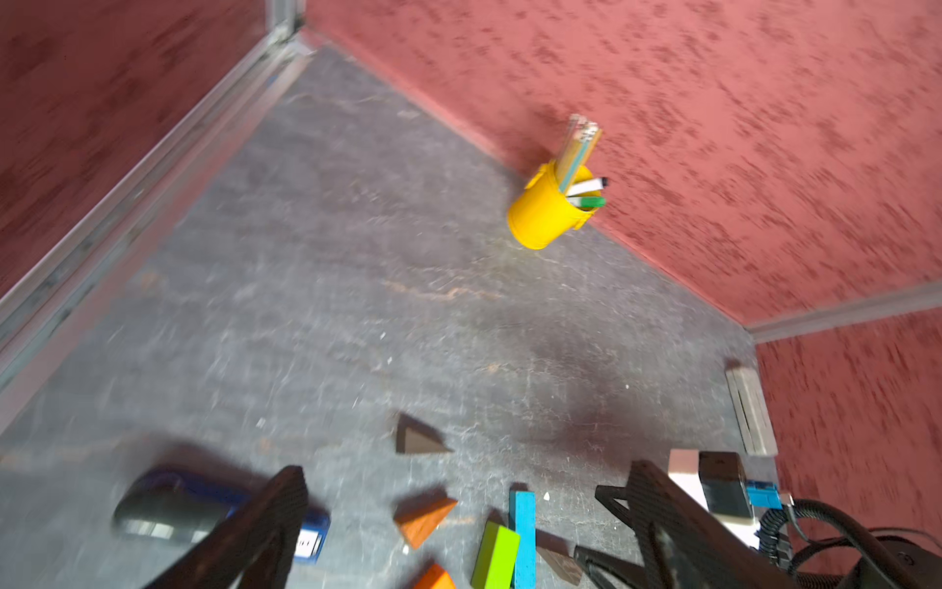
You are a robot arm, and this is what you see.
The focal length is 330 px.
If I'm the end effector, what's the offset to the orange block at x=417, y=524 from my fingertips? Left: 4.9 centimetres, down: 25.0 centimetres, forward: 13.2 centimetres
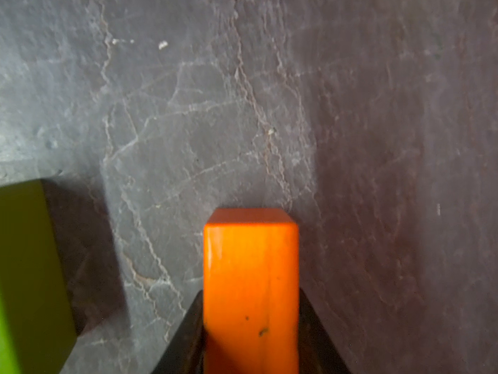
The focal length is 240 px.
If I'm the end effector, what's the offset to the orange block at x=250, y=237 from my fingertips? Right: 0.1 centimetres, up: 3.8 centimetres, back: 0.5 centimetres
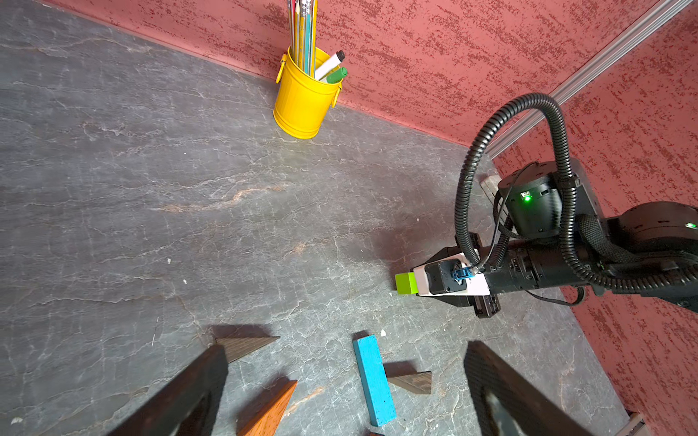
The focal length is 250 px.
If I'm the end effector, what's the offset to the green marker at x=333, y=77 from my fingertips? Left: 2.2 centimetres, up: 9.6 centimetres, forward: 40.7 centimetres
